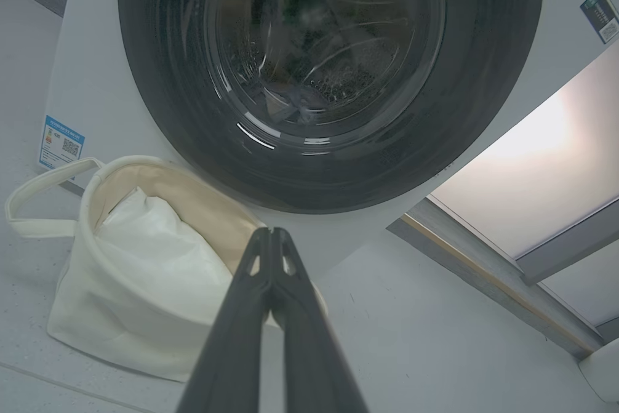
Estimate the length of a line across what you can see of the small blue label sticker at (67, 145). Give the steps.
Real size ~ 7.4 cm
Edges: (42, 140), (82, 148)
Apparent size = sqrt((82 - 42)**2 + (148 - 140)**2) = 41 px
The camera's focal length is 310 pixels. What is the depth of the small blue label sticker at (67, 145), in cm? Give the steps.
Distance from the camera = focal length * real size / apparent size = 310 * 7.4 / 41 = 56.0 cm
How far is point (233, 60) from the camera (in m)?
0.44
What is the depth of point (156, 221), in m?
0.53
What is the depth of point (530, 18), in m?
0.33
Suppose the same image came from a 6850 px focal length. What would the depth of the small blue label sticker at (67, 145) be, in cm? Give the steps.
Distance from the camera = focal length * real size / apparent size = 6850 * 7.4 / 41 = 1236.3 cm
